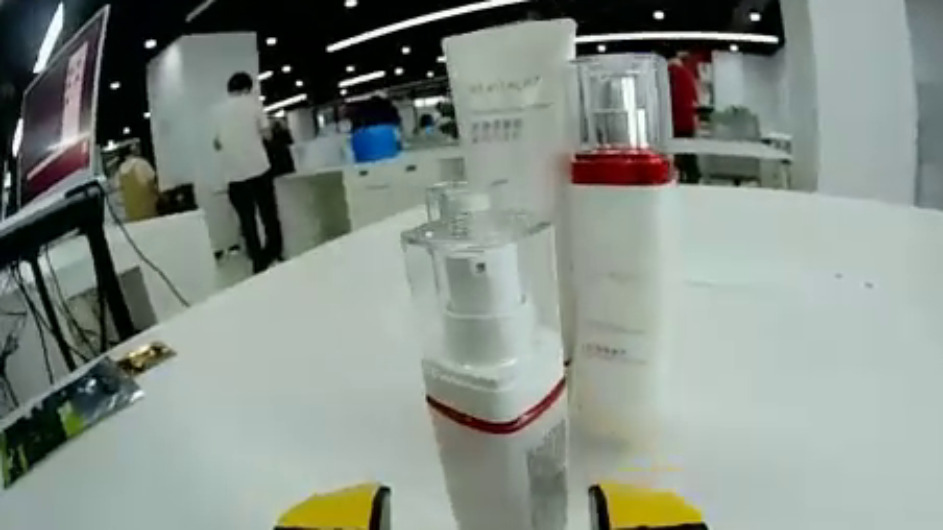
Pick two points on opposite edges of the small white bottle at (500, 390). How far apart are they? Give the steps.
Physical size ≈ 3.0 cm
Edges: (428, 397), (563, 384)
Size in pixels = √((563 - 428)² + (397 - 384)²) = 136 px
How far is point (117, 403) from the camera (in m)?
0.249
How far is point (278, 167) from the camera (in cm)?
319.4
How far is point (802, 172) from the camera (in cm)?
214.5
